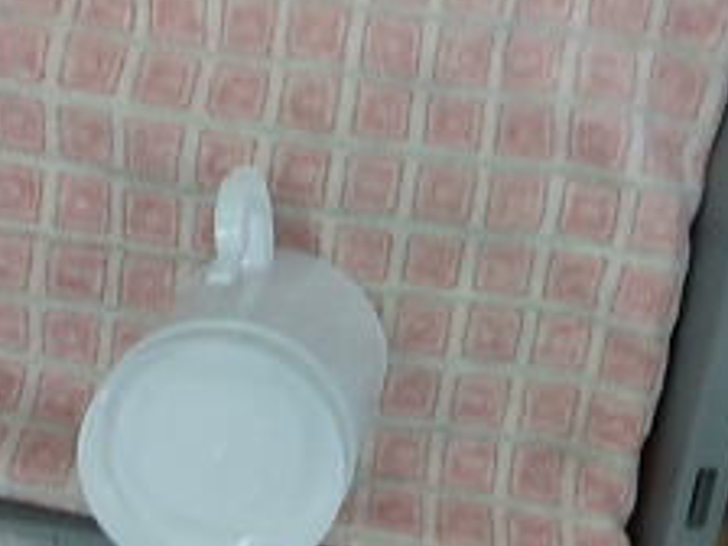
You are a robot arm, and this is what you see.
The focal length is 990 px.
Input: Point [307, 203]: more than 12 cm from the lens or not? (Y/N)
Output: Y
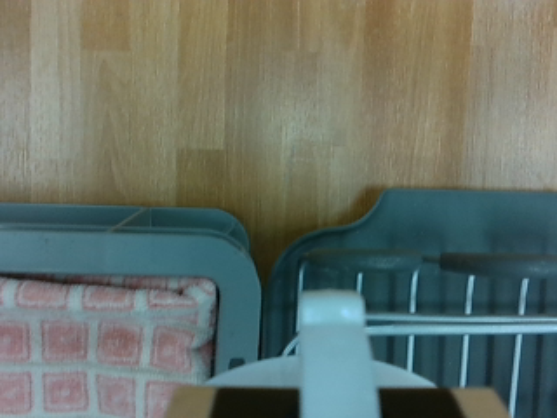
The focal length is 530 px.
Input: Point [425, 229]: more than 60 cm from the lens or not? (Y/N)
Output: N
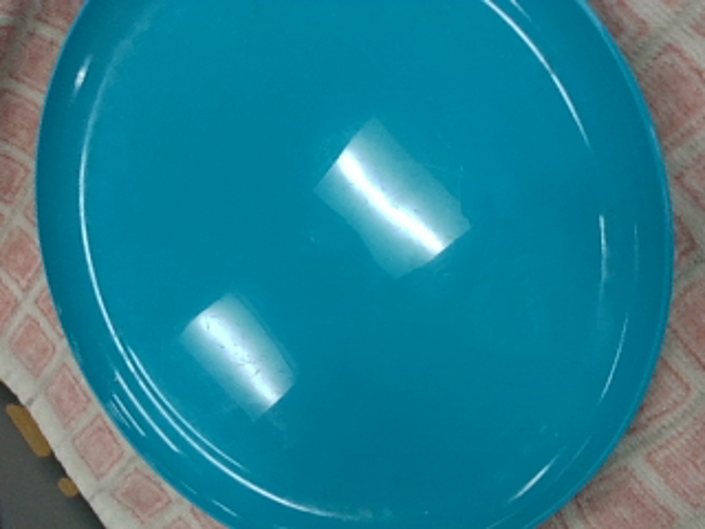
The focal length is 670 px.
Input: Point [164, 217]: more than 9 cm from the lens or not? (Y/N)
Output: Y
